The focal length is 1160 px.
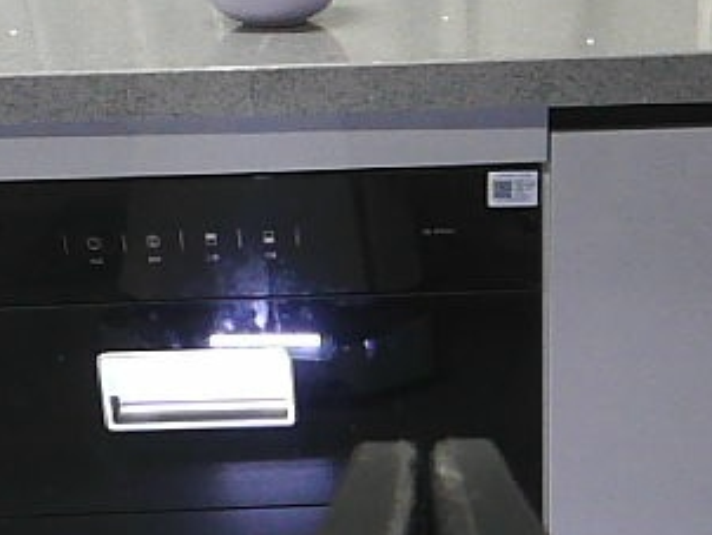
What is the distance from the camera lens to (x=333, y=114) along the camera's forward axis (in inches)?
35.68

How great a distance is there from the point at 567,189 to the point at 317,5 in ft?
0.89

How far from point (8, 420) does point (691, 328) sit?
58.5 cm

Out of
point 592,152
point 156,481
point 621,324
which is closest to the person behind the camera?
point 592,152

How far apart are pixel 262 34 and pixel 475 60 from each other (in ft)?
0.70

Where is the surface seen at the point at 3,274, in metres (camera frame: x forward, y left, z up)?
(0.985, 0.286, -0.006)

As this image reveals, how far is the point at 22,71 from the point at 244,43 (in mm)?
175

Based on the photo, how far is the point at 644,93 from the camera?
87.2 centimetres

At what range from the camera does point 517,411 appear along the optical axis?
1009 mm

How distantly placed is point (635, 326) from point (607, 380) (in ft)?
0.18

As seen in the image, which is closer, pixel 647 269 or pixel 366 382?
pixel 647 269

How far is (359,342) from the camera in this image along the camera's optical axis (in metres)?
0.99

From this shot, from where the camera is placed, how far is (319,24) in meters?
1.03

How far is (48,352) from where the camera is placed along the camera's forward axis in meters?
1.01

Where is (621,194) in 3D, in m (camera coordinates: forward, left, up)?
(0.919, -0.209, 0.057)

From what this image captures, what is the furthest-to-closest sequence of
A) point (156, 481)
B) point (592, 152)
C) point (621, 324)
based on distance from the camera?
point (156, 481), point (621, 324), point (592, 152)

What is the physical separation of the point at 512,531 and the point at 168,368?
36.71 inches

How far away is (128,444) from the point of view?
1044mm

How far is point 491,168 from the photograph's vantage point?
0.92 meters

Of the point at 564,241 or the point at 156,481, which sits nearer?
the point at 564,241

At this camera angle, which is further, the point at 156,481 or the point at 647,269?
the point at 156,481

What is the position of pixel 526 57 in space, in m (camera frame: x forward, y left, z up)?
(0.871, -0.128, 0.157)

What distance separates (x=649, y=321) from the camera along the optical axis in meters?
0.96
